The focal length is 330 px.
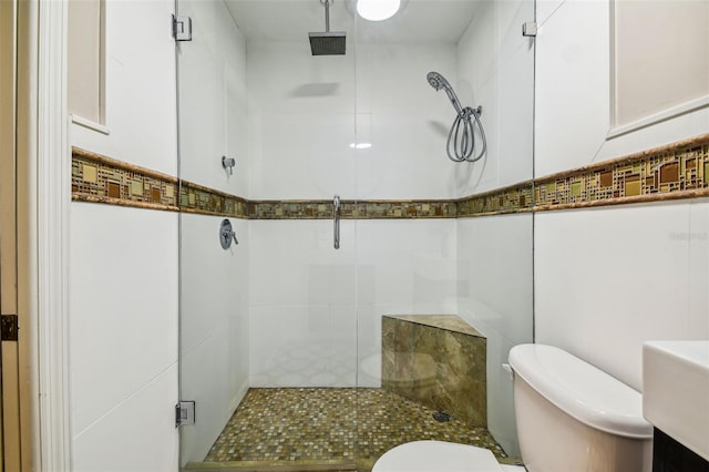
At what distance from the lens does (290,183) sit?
6.71ft

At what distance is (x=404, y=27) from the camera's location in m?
1.91

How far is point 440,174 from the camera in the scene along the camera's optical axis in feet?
6.72

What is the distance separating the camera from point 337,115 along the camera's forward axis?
1.99m

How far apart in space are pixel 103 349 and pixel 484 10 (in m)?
2.26

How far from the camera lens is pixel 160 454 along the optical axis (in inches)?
47.8

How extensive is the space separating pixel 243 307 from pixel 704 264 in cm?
192

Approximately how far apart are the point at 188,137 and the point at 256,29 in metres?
0.94

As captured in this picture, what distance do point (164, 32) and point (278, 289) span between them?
1379 mm

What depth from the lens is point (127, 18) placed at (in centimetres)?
104

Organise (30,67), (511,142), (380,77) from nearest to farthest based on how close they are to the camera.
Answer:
(30,67) → (511,142) → (380,77)

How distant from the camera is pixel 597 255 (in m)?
1.02

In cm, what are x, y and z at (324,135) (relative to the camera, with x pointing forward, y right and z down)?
(200, -19, -61)

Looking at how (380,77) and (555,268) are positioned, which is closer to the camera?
(555,268)

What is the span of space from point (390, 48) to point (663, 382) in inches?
79.7

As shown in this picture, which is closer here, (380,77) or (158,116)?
(158,116)

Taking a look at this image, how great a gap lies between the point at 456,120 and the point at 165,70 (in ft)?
5.01

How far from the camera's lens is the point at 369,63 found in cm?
196

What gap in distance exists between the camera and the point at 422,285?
2021 millimetres

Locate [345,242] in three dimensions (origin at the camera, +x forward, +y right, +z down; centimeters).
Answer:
(197, -6, 4)

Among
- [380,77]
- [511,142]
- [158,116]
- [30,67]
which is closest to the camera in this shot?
[30,67]

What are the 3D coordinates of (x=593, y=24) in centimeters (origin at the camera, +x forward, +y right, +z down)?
(102, 74, -66)

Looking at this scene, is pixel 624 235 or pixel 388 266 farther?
pixel 388 266
